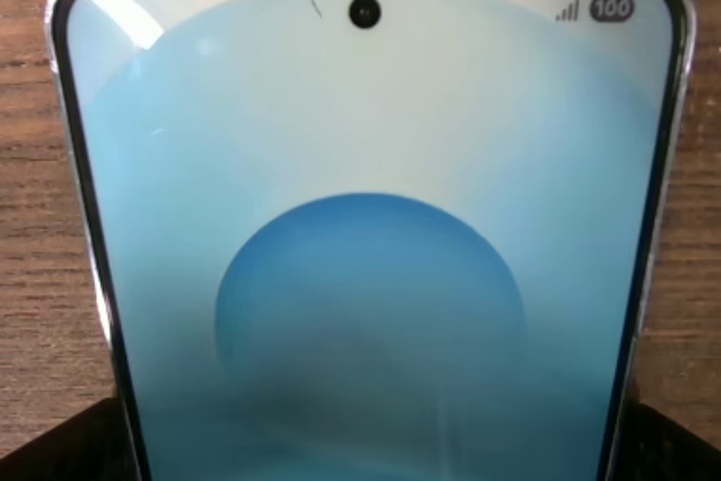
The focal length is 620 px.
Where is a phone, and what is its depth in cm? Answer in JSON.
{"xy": [371, 129], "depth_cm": 7.1}
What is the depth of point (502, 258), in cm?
7.7
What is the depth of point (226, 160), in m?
0.072
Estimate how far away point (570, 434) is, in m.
0.088
